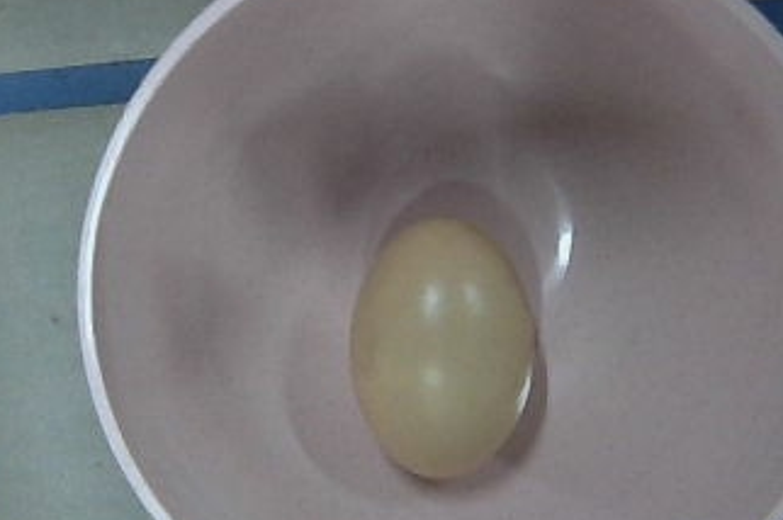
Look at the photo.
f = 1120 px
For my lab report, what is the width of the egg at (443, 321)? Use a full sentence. Side to side, the width of the egg at (443, 321) is about 4.1 cm.
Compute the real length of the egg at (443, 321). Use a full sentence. Physically, the egg at (443, 321) is about 5.8 cm in length.
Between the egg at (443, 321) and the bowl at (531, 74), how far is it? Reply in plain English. Straight-line distance, the bowl at (531, 74) to the egg at (443, 321): 6.2 cm.
